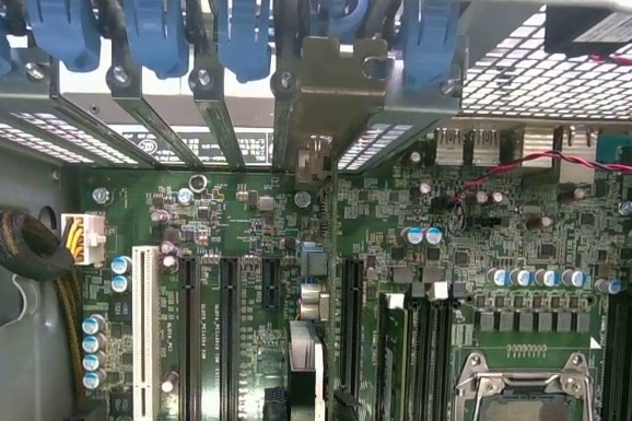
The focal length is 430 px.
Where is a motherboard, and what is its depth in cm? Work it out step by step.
Position in the image: (455, 303)
Opposite edges: (85, 306), (607, 320)
Size in the image = sqrt((607 - 85)**2 + (320 - 306)**2) = 522 px
Real size ~ 27.2 cm
Depth = focal length * real size / size in the image = 430 * 27.2 / 522 = 22.4 cm
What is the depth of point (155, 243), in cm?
21.5
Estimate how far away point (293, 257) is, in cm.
21.8
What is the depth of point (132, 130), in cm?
14.3
